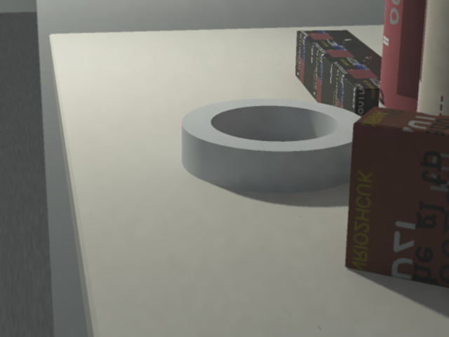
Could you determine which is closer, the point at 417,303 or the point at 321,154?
the point at 417,303

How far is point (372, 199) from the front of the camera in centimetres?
41.2

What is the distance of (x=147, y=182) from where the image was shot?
0.532 metres

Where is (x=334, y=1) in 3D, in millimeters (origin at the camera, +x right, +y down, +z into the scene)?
(124, -188, 1066)

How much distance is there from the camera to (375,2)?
107.6 centimetres

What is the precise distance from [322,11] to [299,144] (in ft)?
1.880

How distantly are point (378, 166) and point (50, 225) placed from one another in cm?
73.1

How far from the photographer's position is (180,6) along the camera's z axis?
3.388 feet

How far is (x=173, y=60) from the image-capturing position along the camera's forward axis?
0.827 meters

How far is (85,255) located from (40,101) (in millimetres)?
2874

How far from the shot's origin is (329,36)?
74.2 centimetres

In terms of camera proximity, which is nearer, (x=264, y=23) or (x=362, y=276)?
(x=362, y=276)

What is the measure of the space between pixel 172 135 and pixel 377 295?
248 millimetres

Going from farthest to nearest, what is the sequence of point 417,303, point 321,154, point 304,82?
point 304,82 > point 321,154 > point 417,303

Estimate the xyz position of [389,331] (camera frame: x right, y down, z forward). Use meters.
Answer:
(0.065, 0.064, 0.373)

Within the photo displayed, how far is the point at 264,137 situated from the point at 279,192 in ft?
0.305

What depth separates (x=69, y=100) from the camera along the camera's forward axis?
697mm

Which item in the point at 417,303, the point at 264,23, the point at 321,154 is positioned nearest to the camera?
the point at 417,303

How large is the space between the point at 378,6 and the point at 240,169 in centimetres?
61.2

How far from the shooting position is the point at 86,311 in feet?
1.394

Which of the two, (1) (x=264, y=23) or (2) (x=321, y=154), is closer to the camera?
(2) (x=321, y=154)

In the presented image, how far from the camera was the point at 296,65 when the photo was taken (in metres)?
0.772

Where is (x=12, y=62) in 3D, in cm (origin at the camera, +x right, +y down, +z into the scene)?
(-84.9, -42.4, 379.7)
